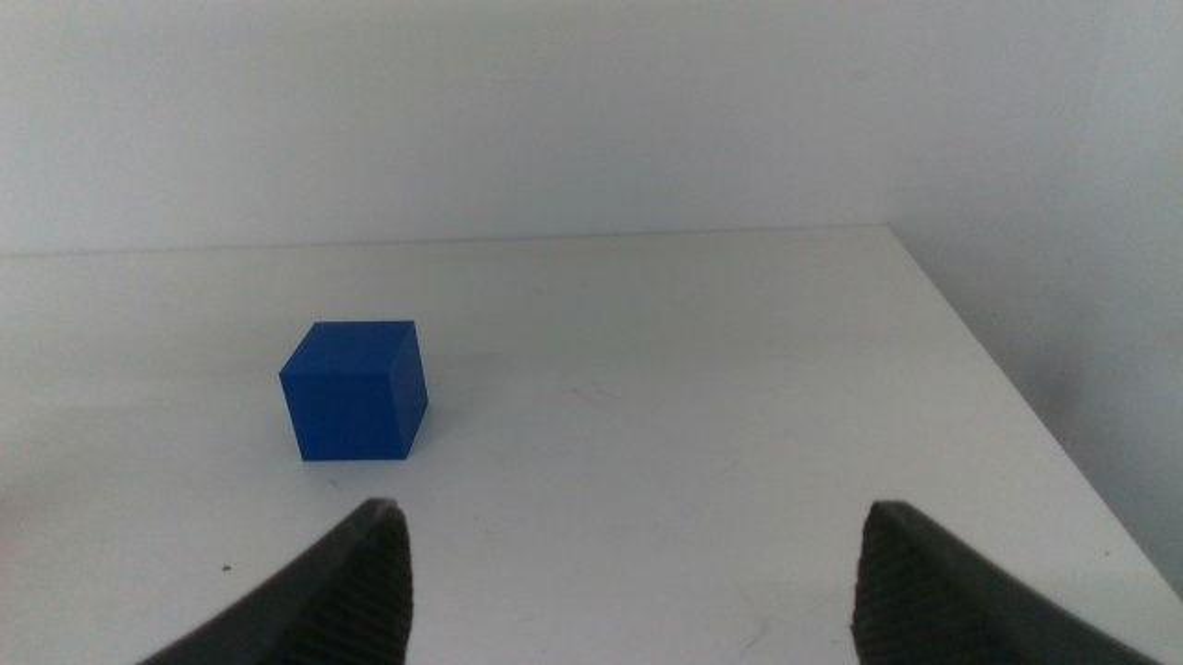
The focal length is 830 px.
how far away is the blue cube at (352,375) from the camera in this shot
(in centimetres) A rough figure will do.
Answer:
~39 centimetres.
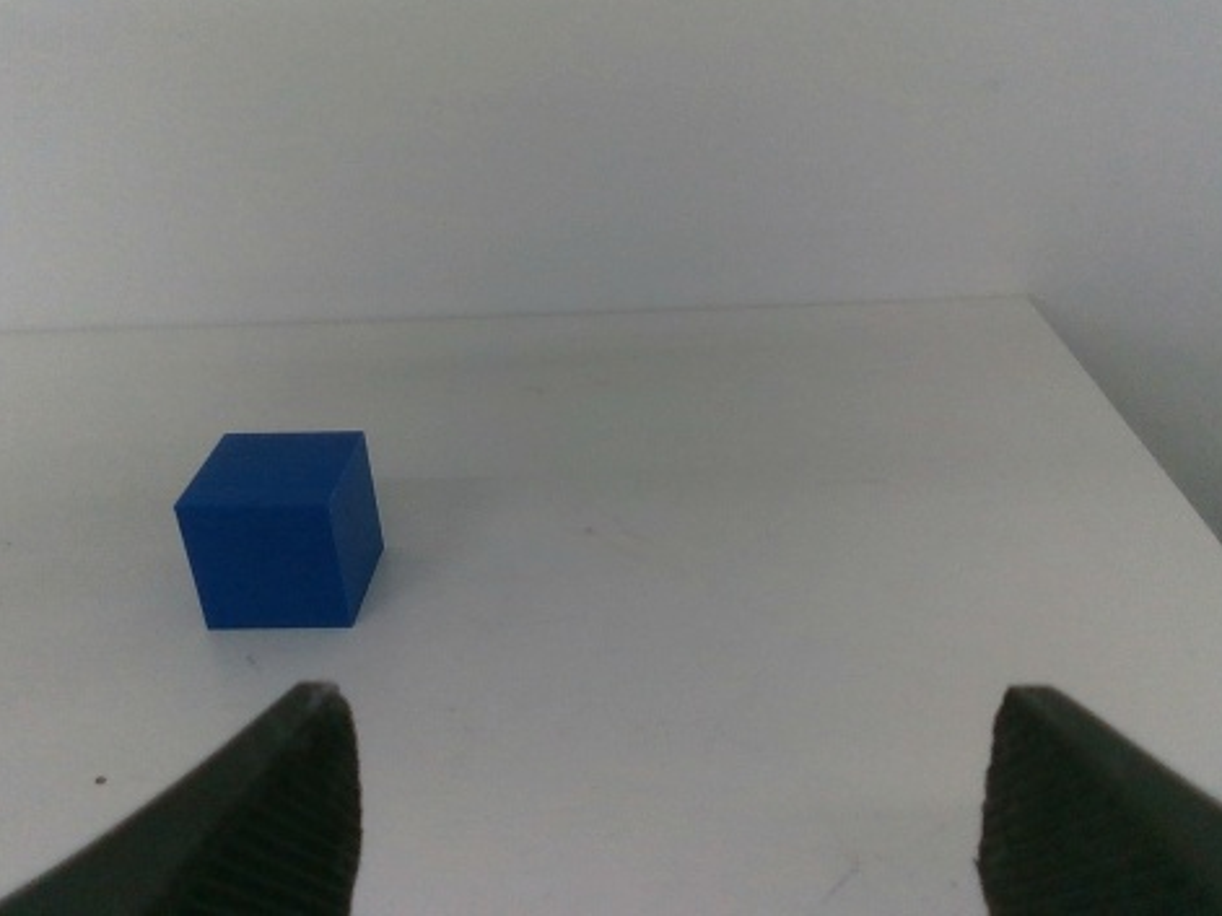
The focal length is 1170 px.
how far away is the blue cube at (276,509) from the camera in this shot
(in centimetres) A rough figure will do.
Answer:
~39 centimetres.
